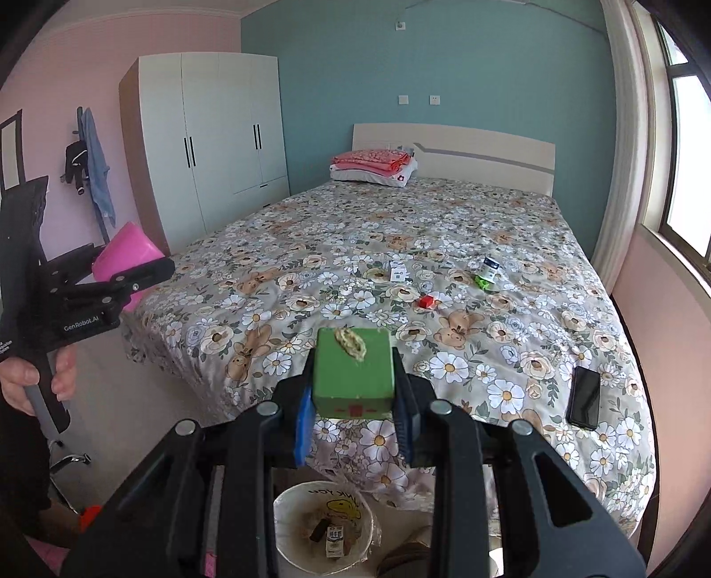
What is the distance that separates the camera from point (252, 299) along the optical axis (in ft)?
2.426

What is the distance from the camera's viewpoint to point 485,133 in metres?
1.716

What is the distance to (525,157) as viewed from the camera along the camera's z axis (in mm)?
1635

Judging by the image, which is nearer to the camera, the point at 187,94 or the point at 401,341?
the point at 401,341

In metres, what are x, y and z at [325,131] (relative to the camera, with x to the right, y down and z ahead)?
(-0.267, -1.596, 2.403)

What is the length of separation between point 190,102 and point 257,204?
4.269 ft

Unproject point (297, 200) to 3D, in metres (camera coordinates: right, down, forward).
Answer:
(-0.351, -0.575, 1.656)

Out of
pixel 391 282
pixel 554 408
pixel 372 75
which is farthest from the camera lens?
pixel 372 75

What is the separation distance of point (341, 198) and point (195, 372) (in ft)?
4.566

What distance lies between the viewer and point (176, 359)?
24.20 inches

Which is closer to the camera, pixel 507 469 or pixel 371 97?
pixel 507 469

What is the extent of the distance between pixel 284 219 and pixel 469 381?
3.980ft

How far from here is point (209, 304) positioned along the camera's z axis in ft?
2.410

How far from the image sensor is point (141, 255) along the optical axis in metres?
0.155

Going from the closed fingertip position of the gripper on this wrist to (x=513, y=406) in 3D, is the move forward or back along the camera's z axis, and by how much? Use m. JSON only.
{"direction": "forward", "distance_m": 0.275}

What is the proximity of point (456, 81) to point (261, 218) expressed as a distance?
188.5cm

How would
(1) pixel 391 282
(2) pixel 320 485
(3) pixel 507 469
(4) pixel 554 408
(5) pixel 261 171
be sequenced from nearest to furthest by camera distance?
(3) pixel 507 469, (4) pixel 554 408, (2) pixel 320 485, (1) pixel 391 282, (5) pixel 261 171

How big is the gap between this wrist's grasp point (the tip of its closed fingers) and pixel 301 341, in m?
0.483

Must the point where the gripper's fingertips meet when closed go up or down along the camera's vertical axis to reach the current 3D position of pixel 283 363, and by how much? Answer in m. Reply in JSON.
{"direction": "down", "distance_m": 0.111}

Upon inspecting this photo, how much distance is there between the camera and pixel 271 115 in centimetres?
237.5

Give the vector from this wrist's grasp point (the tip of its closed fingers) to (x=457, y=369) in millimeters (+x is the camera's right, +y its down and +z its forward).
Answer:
(205, 118, 363)

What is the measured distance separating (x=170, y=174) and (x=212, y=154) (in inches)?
17.56

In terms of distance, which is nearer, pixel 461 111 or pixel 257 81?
pixel 461 111

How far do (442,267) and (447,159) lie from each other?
1.592 metres

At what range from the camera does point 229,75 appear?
1.734 meters

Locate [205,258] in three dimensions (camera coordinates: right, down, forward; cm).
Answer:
(-61.8, -13.6, 102.1)

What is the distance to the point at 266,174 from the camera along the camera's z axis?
260.5 centimetres
